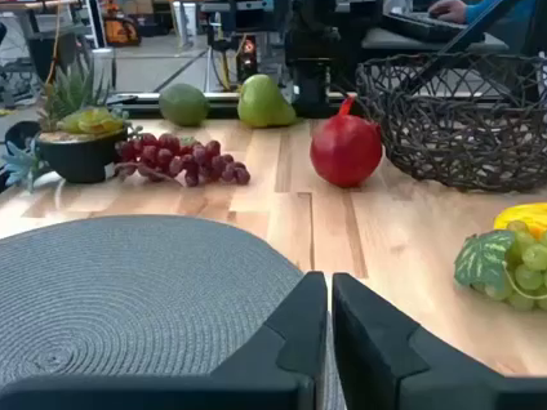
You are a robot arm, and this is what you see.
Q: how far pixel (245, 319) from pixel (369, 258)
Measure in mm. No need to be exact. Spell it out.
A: One hundred five millimetres
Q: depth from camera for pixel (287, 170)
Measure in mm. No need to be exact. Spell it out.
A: Four hundred eighteen millimetres
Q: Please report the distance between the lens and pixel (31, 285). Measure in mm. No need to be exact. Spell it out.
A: Two hundred eighty-eight millimetres
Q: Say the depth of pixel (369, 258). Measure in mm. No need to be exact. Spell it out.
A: Three hundred three millimetres
